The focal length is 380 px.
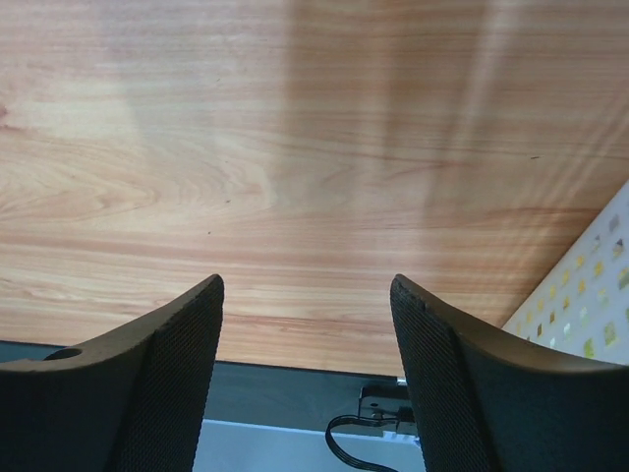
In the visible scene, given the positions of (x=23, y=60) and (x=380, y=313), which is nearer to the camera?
(x=23, y=60)

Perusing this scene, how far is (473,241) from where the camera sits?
0.18 meters

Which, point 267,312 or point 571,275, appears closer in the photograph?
point 571,275

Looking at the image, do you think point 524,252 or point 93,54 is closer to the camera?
point 93,54

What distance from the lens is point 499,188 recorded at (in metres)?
0.15

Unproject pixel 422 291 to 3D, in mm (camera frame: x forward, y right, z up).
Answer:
(126, 37, -19)

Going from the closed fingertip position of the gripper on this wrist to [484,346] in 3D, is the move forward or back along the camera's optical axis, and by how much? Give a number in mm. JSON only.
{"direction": "back", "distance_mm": 69}

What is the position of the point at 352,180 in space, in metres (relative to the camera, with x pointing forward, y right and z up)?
(0.160, 0.018, 0.023)

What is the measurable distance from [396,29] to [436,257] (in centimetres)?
10.8

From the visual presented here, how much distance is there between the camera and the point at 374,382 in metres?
0.29

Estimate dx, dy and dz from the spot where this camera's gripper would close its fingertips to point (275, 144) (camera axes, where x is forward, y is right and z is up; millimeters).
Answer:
(3, -13, 56)

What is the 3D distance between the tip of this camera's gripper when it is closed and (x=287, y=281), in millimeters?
66

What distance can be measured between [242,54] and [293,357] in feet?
0.70

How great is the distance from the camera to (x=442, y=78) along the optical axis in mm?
126

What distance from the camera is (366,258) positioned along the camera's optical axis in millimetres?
193

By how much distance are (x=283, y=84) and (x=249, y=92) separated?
13mm

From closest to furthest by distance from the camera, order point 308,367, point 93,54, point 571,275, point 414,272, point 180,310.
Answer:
point 180,310 < point 93,54 < point 571,275 < point 414,272 < point 308,367

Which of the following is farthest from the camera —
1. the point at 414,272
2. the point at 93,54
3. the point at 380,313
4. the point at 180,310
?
the point at 380,313

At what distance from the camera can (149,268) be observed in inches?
8.71

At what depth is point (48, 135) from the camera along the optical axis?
161 millimetres

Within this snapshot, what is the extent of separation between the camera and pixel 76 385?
2.23 inches

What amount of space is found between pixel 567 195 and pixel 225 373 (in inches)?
10.35

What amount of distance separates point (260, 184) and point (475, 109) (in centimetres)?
8.9

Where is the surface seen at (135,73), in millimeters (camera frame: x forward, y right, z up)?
(137, -64, 58)

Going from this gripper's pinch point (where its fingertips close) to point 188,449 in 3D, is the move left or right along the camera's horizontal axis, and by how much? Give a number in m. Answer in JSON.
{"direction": "left", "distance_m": 0.034}

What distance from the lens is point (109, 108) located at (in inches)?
5.84
